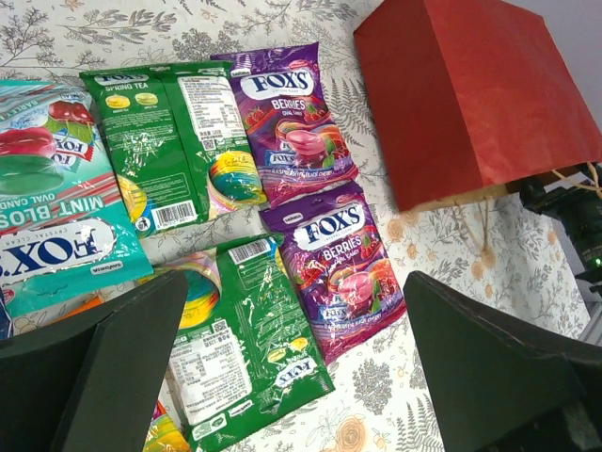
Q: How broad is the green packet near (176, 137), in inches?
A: 4.8 inches
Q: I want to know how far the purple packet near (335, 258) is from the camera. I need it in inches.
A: 15.6 inches
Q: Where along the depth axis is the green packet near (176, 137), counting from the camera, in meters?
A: 0.326 meters
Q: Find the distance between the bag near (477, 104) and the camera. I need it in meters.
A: 0.418 meters
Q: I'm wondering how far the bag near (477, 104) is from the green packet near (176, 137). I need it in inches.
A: 13.1 inches
